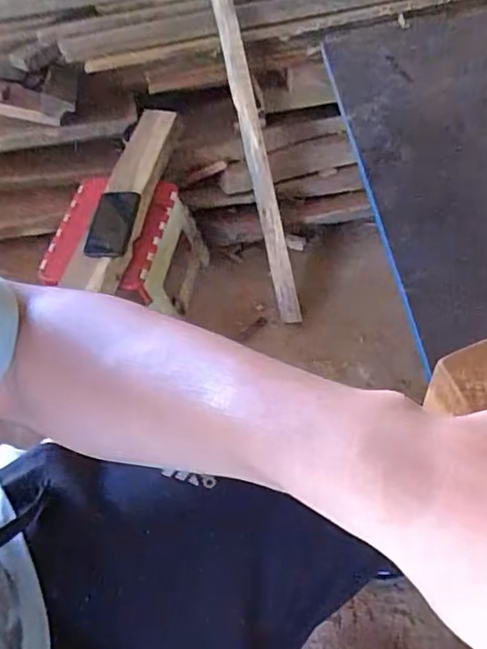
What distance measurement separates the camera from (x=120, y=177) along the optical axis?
1205mm

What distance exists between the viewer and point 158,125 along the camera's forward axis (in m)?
1.142

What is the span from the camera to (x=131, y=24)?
1276 millimetres

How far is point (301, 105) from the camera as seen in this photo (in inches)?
48.49

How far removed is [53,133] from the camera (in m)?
1.358

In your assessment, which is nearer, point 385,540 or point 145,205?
point 385,540

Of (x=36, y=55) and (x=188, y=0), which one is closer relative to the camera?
(x=188, y=0)

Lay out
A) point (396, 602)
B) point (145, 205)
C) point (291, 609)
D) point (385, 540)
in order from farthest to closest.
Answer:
point (145, 205) → point (396, 602) → point (291, 609) → point (385, 540)

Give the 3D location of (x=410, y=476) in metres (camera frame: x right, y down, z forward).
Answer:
(0.056, 0.051, 0.184)

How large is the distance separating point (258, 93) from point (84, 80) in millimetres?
387

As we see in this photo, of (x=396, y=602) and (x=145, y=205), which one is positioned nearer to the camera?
(x=396, y=602)

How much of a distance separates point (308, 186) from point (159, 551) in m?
0.969

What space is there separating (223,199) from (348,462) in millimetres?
1100

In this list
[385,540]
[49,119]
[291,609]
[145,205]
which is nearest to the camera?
[385,540]

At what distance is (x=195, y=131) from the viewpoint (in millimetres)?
1261

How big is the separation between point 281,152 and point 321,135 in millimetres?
91

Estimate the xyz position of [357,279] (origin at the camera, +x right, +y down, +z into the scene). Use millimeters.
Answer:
(241, -86, 1200)

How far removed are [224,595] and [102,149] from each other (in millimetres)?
1096

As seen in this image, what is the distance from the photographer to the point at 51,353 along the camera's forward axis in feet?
0.987

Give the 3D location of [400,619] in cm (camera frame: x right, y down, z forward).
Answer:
(25.0, 47.0, 86.1)

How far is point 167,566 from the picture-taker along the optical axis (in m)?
0.433

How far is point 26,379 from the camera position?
0.311 m

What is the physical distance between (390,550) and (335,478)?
3.0cm
